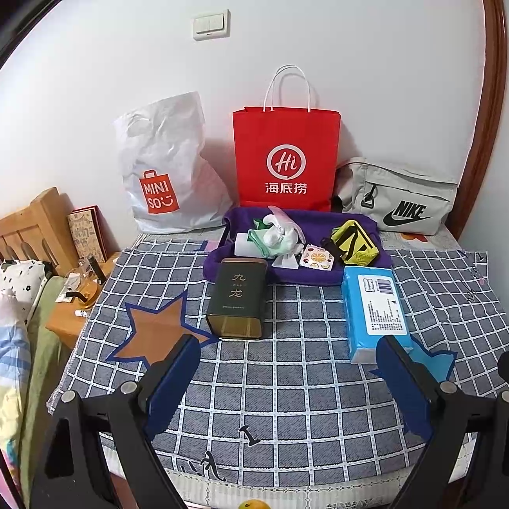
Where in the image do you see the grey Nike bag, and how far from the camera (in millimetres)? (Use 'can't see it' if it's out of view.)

[402, 200], 531mm

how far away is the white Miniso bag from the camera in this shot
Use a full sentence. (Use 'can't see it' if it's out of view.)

Relative to the camera, the white Miniso bag sits at a depth of 399mm.

